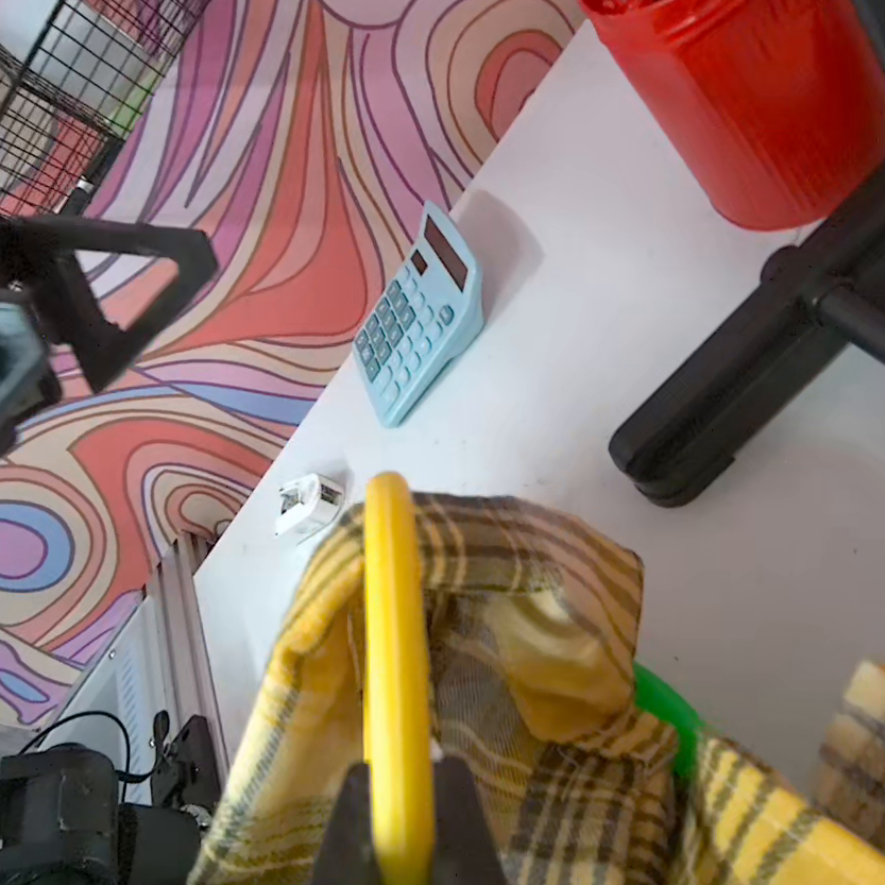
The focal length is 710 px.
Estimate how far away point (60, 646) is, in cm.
75.6
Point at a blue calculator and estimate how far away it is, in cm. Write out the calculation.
Location: (424, 324)
Opposite edges: (376, 411), (466, 243)
Size in the image = sqrt((466 - 376)**2 + (411 - 243)**2) = 191 px
Real size ~ 14.1 cm
Depth = focal length * real size / size in the image = 710 * 14.1 / 191 = 52.4 cm
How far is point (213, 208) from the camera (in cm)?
62.7
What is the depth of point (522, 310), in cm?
51.6
